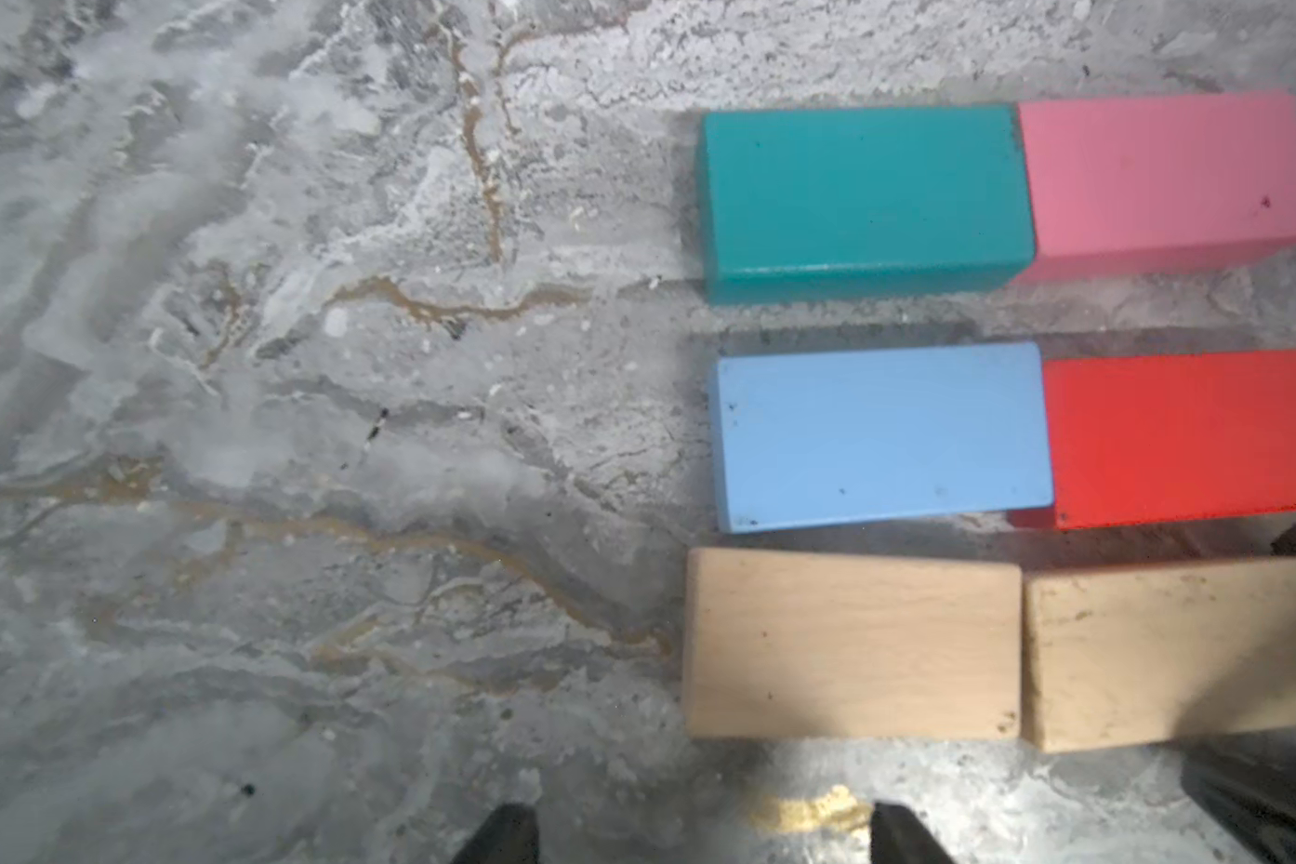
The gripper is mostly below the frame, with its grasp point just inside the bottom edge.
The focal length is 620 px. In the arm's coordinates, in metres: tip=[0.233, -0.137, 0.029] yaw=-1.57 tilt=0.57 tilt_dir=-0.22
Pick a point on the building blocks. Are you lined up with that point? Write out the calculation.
Building blocks: at (1186, 433)
Going straight down, the gripper lands at: (690, 789)
Offset right in the image ≈ 0.092 m
Offset up in the image ≈ 0.062 m
Image right, in the arm's axes = (cos(yaw), sin(yaw)) = (cos(-1.57), sin(-1.57)) = (0.001, -1.000)
Image up, in the arm's axes = (-sin(yaw), cos(yaw)) = (1.000, 0.001)
Move = offset right * image right + offset up * image up = 0.092 * (0.001, -1.000) + 0.062 * (1.000, 0.001) = (0.062, -0.092) m
Target = tip + move = (0.233, -0.137) + (0.062, -0.092) = (0.295, -0.229) m
Distance to move = sqrt(0.062^2 + (-0.092)^2) = 0.111 m
Lined up (within 0.02 m)? 0.111 >= 0.02, so no
